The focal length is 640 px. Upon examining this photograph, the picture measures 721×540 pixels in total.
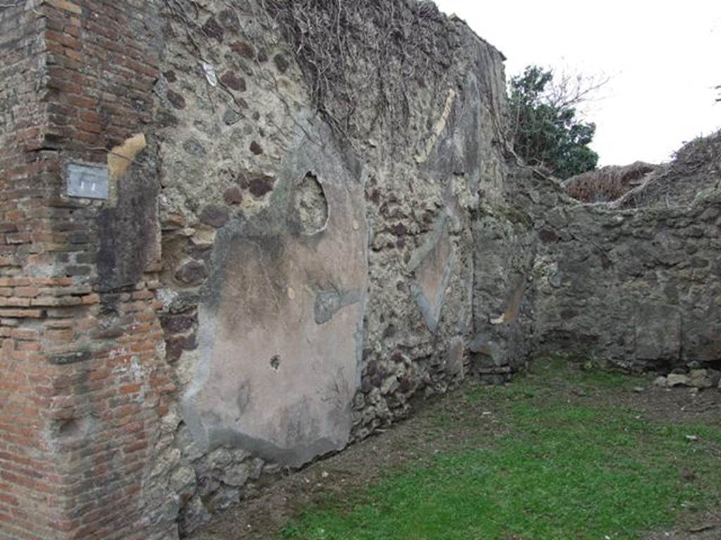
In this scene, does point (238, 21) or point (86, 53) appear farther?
point (238, 21)

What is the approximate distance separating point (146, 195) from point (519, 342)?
480 cm

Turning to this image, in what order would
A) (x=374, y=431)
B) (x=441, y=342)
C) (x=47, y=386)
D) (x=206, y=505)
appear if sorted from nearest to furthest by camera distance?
(x=47, y=386) → (x=206, y=505) → (x=374, y=431) → (x=441, y=342)

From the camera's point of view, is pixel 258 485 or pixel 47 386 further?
pixel 258 485

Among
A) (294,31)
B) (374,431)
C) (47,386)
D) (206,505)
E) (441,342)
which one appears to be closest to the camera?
(47,386)

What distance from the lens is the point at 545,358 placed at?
24.1 feet

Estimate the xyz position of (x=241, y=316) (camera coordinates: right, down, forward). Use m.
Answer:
(-0.70, 0.27, 3.77)

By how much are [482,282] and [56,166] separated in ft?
15.6

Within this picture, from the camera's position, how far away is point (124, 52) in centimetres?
311

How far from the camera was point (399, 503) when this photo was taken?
391cm

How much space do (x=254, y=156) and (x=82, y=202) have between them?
4.08 feet

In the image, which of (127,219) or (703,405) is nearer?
(127,219)

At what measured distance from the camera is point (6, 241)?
2.96m

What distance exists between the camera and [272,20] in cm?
409

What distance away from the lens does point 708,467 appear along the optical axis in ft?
14.1

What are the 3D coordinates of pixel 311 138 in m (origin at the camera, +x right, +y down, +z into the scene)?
(-0.34, -0.91, 4.37)

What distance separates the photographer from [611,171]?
12.3 meters

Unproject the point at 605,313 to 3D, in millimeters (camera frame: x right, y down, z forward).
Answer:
(2750, 495, 7148)

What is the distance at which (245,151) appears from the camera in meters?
3.85

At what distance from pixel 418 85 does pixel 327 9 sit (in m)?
1.47

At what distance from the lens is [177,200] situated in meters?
3.41

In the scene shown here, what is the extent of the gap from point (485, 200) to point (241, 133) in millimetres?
3733

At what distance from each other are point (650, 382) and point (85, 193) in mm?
5868
